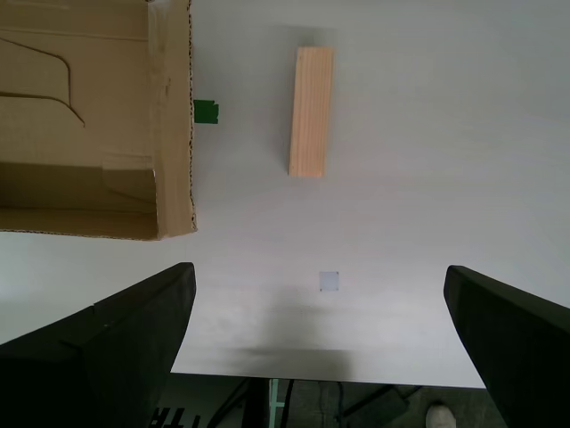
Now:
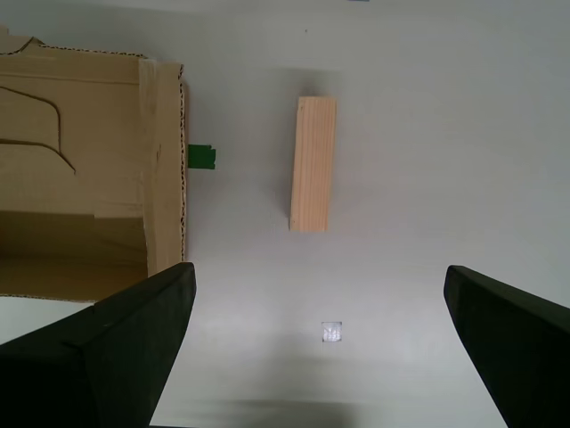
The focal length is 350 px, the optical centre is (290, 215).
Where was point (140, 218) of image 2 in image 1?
[148, 170]
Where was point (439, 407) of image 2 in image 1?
[430, 355]
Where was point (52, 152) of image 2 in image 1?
[62, 106]
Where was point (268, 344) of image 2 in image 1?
[268, 294]
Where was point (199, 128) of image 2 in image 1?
[203, 85]
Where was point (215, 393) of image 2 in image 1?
[218, 341]
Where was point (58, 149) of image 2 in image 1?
[68, 102]
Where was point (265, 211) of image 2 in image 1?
[266, 165]
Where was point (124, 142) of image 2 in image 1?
[131, 96]
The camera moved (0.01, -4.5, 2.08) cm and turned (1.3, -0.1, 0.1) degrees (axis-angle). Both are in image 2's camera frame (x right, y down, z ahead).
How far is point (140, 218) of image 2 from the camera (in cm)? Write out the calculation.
Same point in image 1: (148, 170)
Lens distortion: small
Corrected for the turn = (148, 170) rotated by (-1.3, 0.1, -0.1) degrees = (149, 178)
Parallax in y = 178 - 218 = -40 px
Pixels from centre = 178 - 215 = -37 px
Depth = (focal length × move down - pixels from centre × move ahead) / parallax = (350 × (-4.5) - (-37) × 2.08) / (-40) = (-1575 - (-76.96)) / (-40) = -1498.04 / (-40) = 37.5 cm
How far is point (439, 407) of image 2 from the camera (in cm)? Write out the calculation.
Same point in image 1: (430, 355)
Lens distortion: small
Corrected for the turn = (430, 355) rotated by (-1.3, 0.1, -0.1) degrees = (432, 364)
Parallax in y = 364 - 407 = -43 px
Pixels from centre = 364 - 215 = 149 px
Depth = (focal length × move down - pixels from centre × move ahead) / parallax = (350 × (-4.5) - 149 × 2.08) / (-43) = (-1575 - 309.92) / (-43) = -1884.92 / (-43) = 43.8 cm
